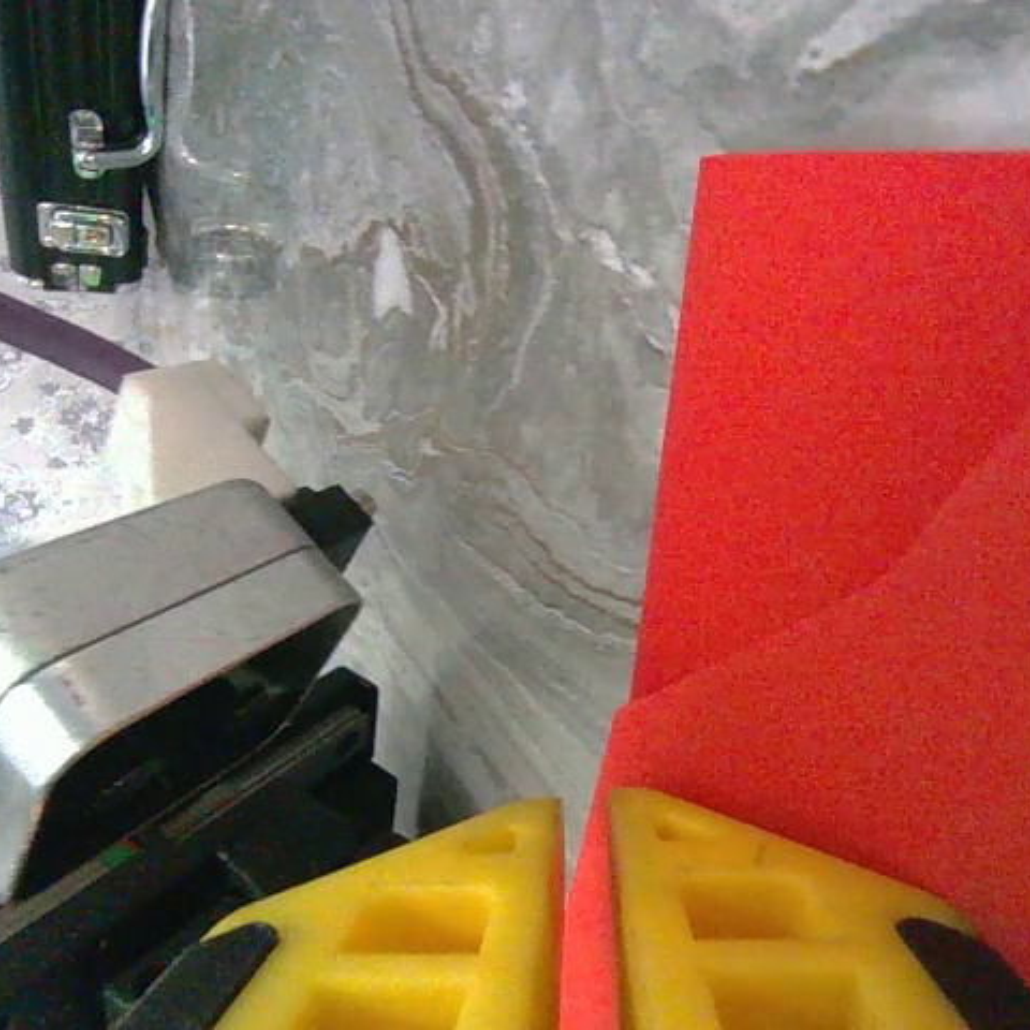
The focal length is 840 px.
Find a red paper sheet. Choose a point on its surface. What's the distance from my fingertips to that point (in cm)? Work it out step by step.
Where the fingertips would meet: at (589, 833), depth ≈ 9.3 cm
Red paper sheet: at (955, 606), depth ≈ 6.2 cm
Forward = object depth - fingertip depth = 6.2 - 9.3 = -3.1 cm
Right of the fingertips ≈ 2.7 cm
Down from the fingertips ≈ -2.9 cm
Distance = sqrt(forward^2 + right^2 + down^2) = sqrt((-3.1)^2 + 2.7^2 + (-2.9)^2) = 5.0 cm
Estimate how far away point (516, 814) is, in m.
0.084
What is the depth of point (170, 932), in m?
0.129
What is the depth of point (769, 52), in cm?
7.9
